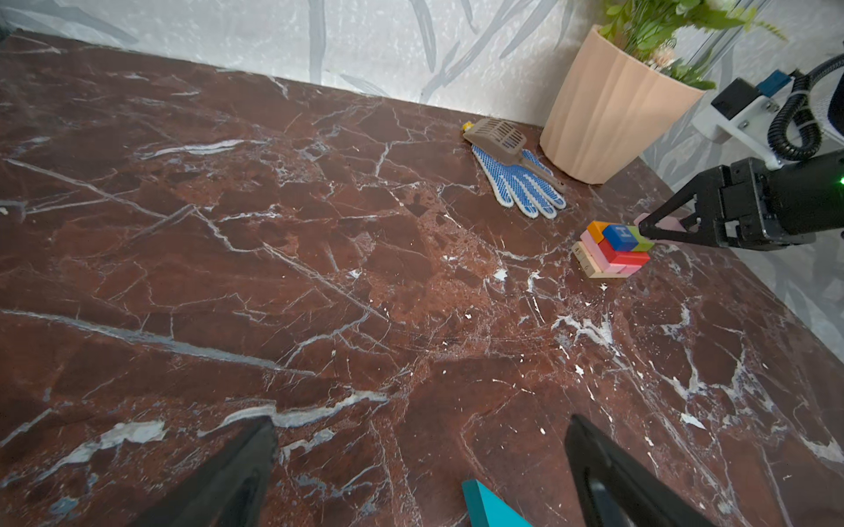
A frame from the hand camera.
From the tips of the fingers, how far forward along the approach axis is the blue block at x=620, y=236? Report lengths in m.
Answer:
about 0.280 meters
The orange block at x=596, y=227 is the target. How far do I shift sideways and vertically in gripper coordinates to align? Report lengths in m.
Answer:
right: 0.244 meters, then down: 0.053 meters
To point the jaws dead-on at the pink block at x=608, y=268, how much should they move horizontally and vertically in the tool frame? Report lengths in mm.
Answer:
right: 250 millimeters, then down: 92 millimeters
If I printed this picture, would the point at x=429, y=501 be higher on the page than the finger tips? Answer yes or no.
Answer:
no
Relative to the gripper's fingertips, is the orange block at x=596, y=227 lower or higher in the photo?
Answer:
higher
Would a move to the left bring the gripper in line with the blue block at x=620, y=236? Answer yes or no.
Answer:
no
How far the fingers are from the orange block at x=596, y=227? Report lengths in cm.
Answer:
about 40.2 centimeters
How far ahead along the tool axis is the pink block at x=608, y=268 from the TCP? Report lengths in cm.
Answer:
about 27.9 centimeters
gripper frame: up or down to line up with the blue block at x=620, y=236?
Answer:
down
